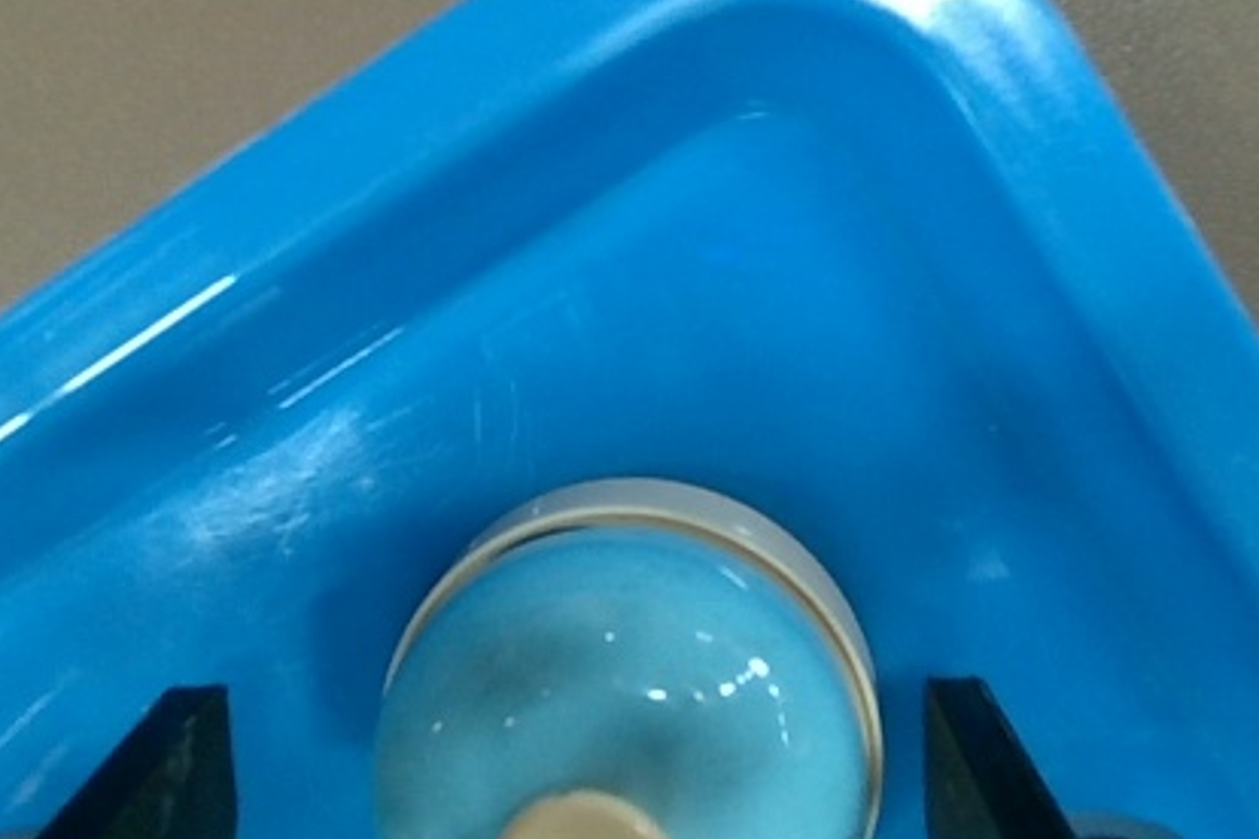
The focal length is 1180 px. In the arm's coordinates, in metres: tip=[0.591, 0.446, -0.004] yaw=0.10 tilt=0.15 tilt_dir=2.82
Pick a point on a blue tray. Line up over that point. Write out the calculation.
Blue tray: pixel (1105, 275)
Spot straight below the gripper: (577, 703)
Offset right in the image ≈ 0.064 m
Offset up in the image ≈ 0.062 m
Image right, in the arm's axes = (cos(yaw), sin(yaw)) = (cos(0.10), sin(0.10)) = (0.995, 0.100)
Image up, in the arm's axes = (-sin(yaw), cos(yaw)) = (-0.100, 0.995)
Move = offset right × image right + offset up × image up = 0.064 × (0.995, 0.100) + 0.062 × (-0.100, 0.995) = (0.057, 0.068) m
New position = tip + move = (0.591, 0.446) + (0.057, 0.068) = (0.648, 0.514) m
Distance to move = √(0.057² + 0.068²) = 0.089 m
Lined up before the move (within 0.02 m)? 0.089 ≥ 0.02, so no
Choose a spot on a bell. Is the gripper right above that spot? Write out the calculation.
Bell: pixel (624, 761)
Spot straight below the gripper: (577, 703)
Offset right in the image ≈ 0.012 m
Offset up in the image ≈ 0.010 m (measured parallel to the ground, though from here the point appears below the landing spot)
Image right, in the arm's axes = (cos(yaw), sin(yaw)) = (cos(0.10), sin(0.10)) = (0.995, 0.100)
Image up, in the arm's axes = (-sin(yaw), cos(yaw)) = (-0.100, 0.995)
Move = offset right × image right + offset up × image up = 0.012 × (0.995, 0.100) + 0.010 × (-0.100, 0.995) = (0.011, 0.011) m
New position = tip + move = (0.591, 0.446) + (0.011, 0.011) = (0.602, 0.457) m
Distance to move = √(0.011² + 0.011²) = 0.016 m
Lined up (within 0.02 m)? 0.016 < 0.02, so yes
